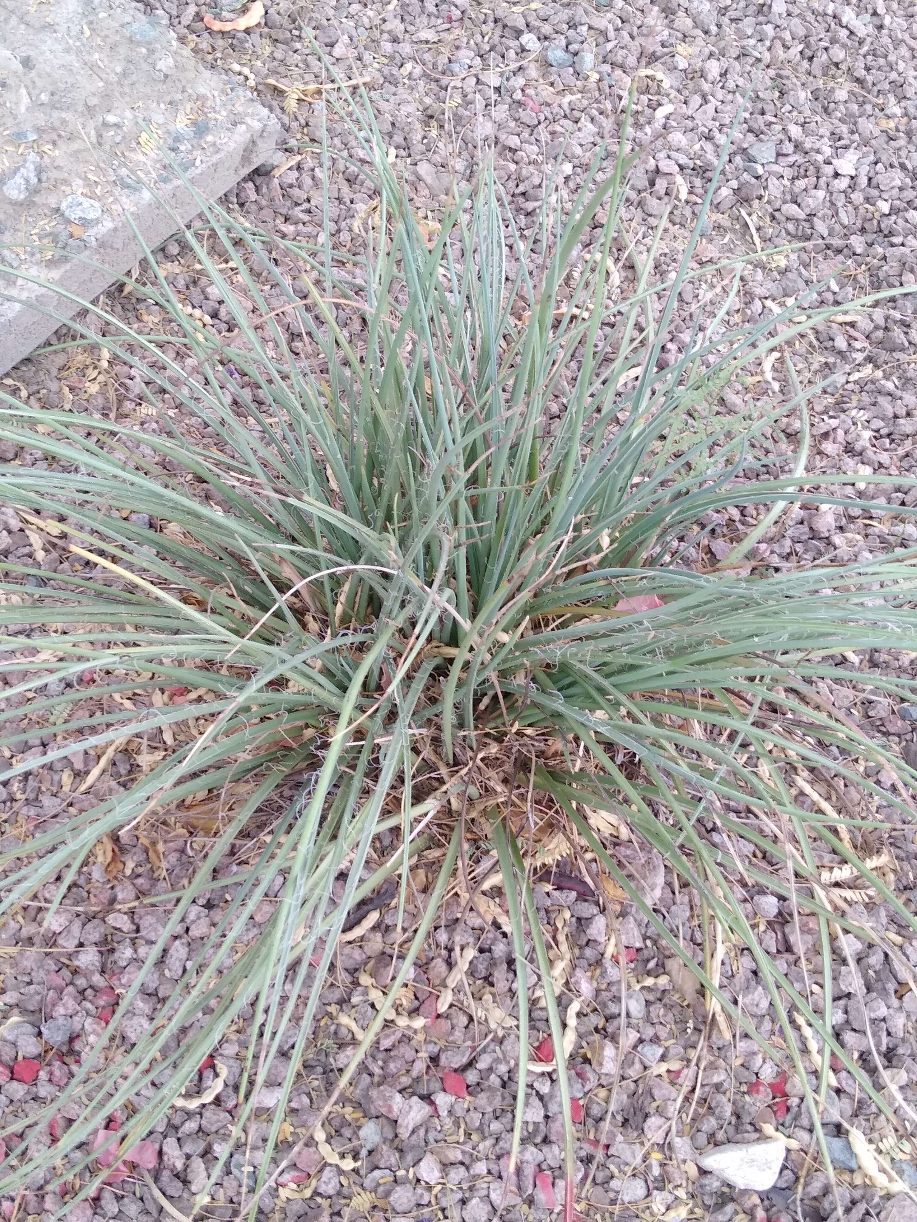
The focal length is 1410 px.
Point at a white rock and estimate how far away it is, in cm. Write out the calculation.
Location: (746, 1163)
Edge pixels: (697, 1165), (783, 1163)
Size in the image = sqrt((783 - 697)^2 + (1165 - 1163)^2) = 86 px
Physical size ≈ 7.5 cm
Depth = focal length * physical size / size in the image = 1410 * 7.5 / 86 = 123.0 cm
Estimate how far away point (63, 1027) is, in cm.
126.2
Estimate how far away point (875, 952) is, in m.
1.357
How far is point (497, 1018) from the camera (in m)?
1.285
